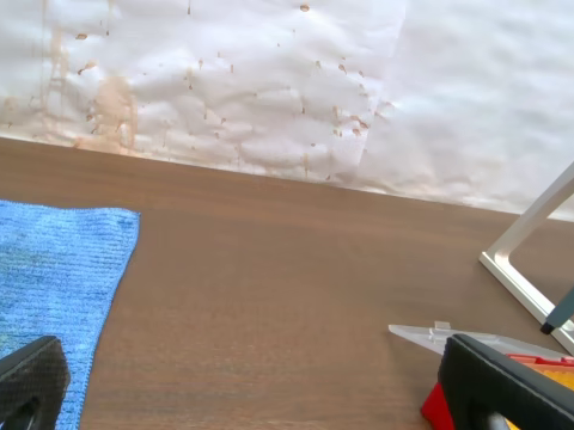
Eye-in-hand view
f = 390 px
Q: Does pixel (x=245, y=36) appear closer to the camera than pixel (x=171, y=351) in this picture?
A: no
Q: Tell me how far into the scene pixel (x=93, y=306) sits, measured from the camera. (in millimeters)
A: 305
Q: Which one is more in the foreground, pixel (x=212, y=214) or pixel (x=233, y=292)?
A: pixel (x=233, y=292)
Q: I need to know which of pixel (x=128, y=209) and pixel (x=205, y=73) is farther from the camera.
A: pixel (x=205, y=73)
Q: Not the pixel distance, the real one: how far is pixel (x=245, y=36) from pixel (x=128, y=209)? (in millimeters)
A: 291
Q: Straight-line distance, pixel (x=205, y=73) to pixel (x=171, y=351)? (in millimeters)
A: 405
